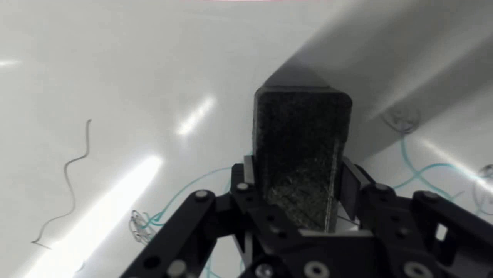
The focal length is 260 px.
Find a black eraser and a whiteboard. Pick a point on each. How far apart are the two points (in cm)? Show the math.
Black eraser: pixel (302, 114), depth ≈ 13.6 cm
Whiteboard: pixel (153, 68), depth ≈ 16.6 cm
Difference in the image plane ≈ 9.3 cm
Depth difference = 16.6 - 13.6 = 3.0 cm
Total distance = √(difference in the image plane² + depth difference²) = √(9.3² + 3.0²) = 9.8 cm
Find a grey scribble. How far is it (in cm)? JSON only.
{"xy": [69, 162], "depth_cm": 20.3}
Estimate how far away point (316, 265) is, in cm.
7.4
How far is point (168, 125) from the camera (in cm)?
18.0
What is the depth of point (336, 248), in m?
0.090
